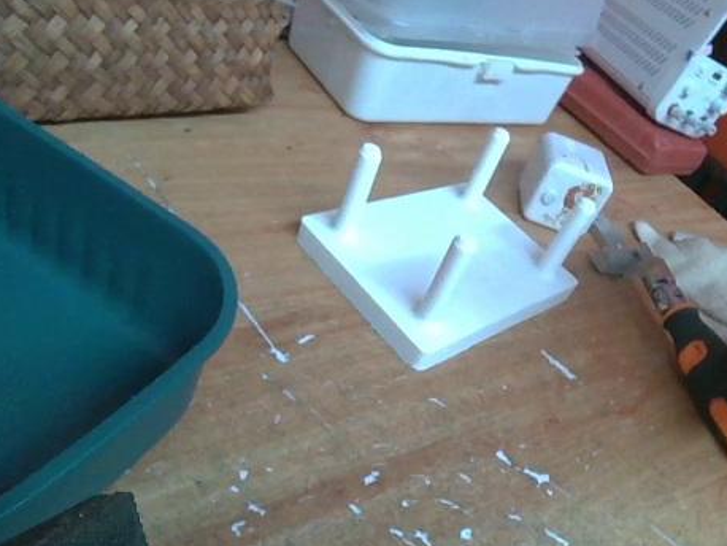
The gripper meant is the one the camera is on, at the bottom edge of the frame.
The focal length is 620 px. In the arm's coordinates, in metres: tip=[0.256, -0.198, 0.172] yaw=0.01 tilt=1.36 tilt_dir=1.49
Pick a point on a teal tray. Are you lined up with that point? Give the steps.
Teal tray: at (75, 308)
Where the gripper would land if lowered vertically: below the picture
Offset right in the picture ≈ -0.122 m
Offset up in the picture ≈ 0.162 m
Picture right, in the arm's axes = (cos(yaw), sin(yaw)) = (cos(0.01), sin(0.01)) = (1.000, 0.010)
Picture up, in the arm's axes = (-sin(yaw), cos(yaw)) = (-0.010, 1.000)
Move = offset right × picture right + offset up × picture up = -0.122 × (1.000, 0.010) + 0.162 × (-0.010, 1.000) = (-0.124, 0.161) m
Goal = tip + move = (0.256, -0.198) + (-0.124, 0.161) = (0.132, -0.037) m
Distance to move = √((-0.124)² + 0.161²) = 0.203 m
Lined up (within 0.02 m)? 0.203 ≥ 0.02, so no
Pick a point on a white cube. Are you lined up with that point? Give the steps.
White cube: at (565, 173)
Where the gripper would land if lowered vertically: below the picture
Offset right in the picture ≈ 0.138 m
Offset up in the picture ≈ 0.377 m
Picture right, in the arm's axes = (cos(yaw), sin(yaw)) = (cos(0.01), sin(0.01)) = (1.000, 0.010)
Picture up, in the arm's axes = (-sin(yaw), cos(yaw)) = (-0.010, 1.000)
Move = offset right × picture right + offset up × picture up = 0.138 × (1.000, 0.010) + 0.377 × (-0.010, 1.000) = (0.134, 0.378) m
Goal = tip + move = (0.256, -0.198) + (0.134, 0.378) = (0.390, 0.180) m
Distance to move = √(0.134² + 0.378²) = 0.401 m
Lined up (within 0.02 m)? 0.401 ≥ 0.02, so no
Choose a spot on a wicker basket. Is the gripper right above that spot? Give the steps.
Wicker basket: at (67, 51)
Where the gripper would land if lowered vertically: below the picture
Offset right in the picture ≈ -0.187 m
Offset up in the picture ≈ 0.300 m
Picture right, in the arm's axes = (cos(yaw), sin(yaw)) = (cos(0.01), sin(0.01)) = (1.000, 0.010)
Picture up, in the arm's axes = (-sin(yaw), cos(yaw)) = (-0.010, 1.000)
Move = offset right × picture right + offset up × picture up = -0.187 × (1.000, 0.010) + 0.300 × (-0.010, 1.000) = (-0.190, 0.298) m
Goal = tip + move = (0.256, -0.198) + (-0.190, 0.298) = (0.066, 0.100) m
Distance to move = √((-0.190)² + 0.298²) = 0.353 m
Lined up (within 0.02 m)? 0.353 ≥ 0.02, so no
